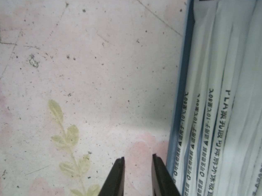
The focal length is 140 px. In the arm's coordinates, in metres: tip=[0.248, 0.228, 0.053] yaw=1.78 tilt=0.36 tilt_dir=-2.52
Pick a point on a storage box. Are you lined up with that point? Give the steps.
Storage box: pixel (181, 76)
Going straight down, the gripper lands at: (143, 137)
Offset right in the image ≈ 0.030 m
Offset up in the image ≈ 0.056 m
Image right, in the arm's axes = (cos(yaw), sin(yaw)) = (cos(1.78), sin(1.78)) = (-0.208, 0.978)
Image up, in the arm's axes = (-sin(yaw), cos(yaw)) = (-0.978, -0.208)
Move = offset right · image right + offset up · image up = 0.030 · (-0.208, 0.978) + 0.056 · (-0.978, -0.208) = (-0.061, 0.018) m
Goal = tip + move = (0.248, 0.228) + (-0.061, 0.018) = (0.187, 0.246) m
Distance to move = √((-0.061)² + 0.018²) = 0.064 m
Lined up (within 0.02 m)? 0.064 ≥ 0.02, so no
